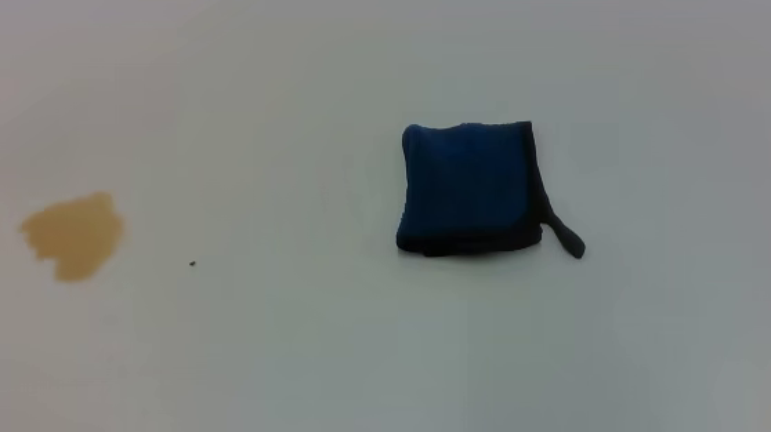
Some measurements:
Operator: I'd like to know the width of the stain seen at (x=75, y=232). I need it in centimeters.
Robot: 6.1 cm
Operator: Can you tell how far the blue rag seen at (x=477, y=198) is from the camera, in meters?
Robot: 0.594 m
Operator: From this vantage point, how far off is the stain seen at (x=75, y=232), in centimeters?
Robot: 60.5 cm
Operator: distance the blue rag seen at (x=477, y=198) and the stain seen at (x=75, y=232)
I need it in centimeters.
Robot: 28.8 cm
